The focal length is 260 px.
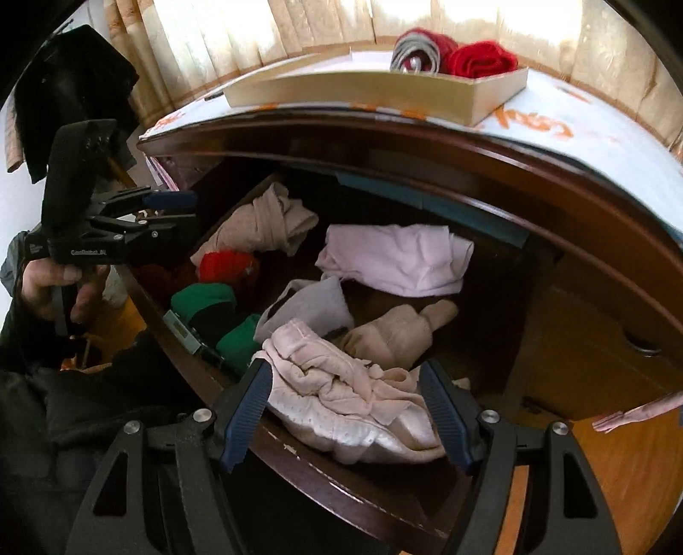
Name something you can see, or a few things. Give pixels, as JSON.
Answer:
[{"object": "drawer", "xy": [324, 469]}, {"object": "black garment", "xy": [72, 86]}]

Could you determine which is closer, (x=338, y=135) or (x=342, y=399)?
(x=342, y=399)

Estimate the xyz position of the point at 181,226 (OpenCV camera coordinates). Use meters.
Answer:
(-0.120, -0.049, 0.160)

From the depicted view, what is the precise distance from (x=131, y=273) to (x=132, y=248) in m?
0.109

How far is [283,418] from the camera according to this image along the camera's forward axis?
12.9 centimetres

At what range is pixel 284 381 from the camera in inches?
5.46

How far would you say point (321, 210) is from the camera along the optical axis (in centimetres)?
32.2

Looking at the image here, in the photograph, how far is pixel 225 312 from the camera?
0.207 m

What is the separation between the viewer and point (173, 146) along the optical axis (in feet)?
1.060

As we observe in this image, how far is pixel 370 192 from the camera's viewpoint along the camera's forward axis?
0.321 m

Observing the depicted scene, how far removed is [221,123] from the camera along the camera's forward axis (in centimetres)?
21.8

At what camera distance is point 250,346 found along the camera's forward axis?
0.617 ft

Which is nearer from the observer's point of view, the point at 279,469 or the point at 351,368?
the point at 279,469

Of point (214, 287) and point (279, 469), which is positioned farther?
point (214, 287)

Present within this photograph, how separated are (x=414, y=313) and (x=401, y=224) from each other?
0.135 meters

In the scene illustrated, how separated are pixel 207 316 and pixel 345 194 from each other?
0.231 m

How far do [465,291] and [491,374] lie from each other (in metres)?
0.082

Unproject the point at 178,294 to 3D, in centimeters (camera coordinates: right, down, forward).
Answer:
(-15.3, 0.0, 20.6)
